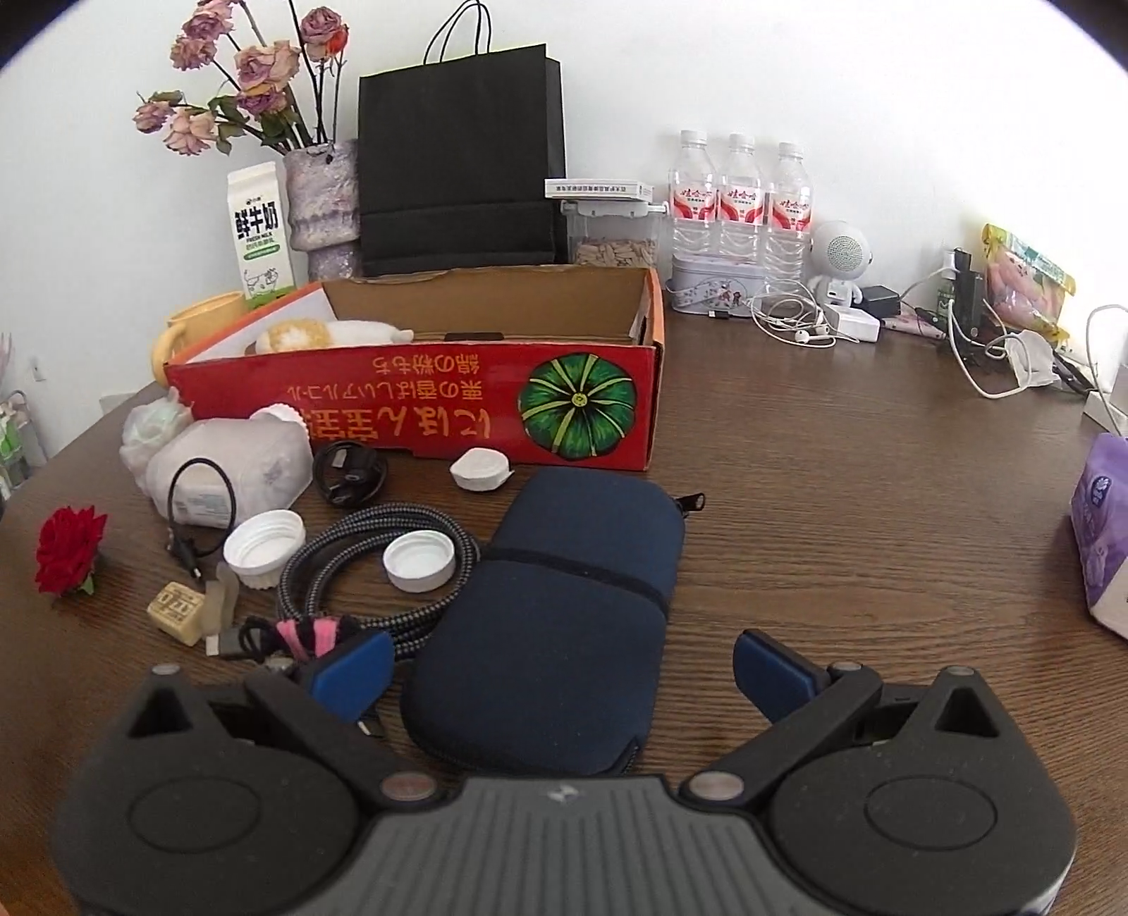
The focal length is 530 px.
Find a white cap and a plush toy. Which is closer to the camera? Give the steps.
White cap: pixel (420, 561), depth: about 21.0 cm
Plush toy: pixel (318, 335), depth: about 32.5 cm
Depths: 21.0 < 32.5
Closer: white cap
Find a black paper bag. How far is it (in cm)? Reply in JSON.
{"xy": [459, 163], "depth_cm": 51.1}
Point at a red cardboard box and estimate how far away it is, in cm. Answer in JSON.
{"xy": [424, 406], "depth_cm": 27.0}
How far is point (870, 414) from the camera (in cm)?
34.6
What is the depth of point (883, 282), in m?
0.592
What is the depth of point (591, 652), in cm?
14.9
